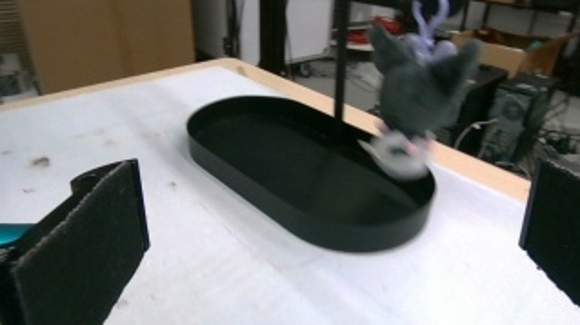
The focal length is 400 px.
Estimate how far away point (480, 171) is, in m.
0.47
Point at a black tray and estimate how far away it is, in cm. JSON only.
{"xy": [286, 155], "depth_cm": 45.2}
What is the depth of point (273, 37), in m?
1.54
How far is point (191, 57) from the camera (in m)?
2.21
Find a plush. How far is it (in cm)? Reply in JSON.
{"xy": [422, 80], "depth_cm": 31.2}
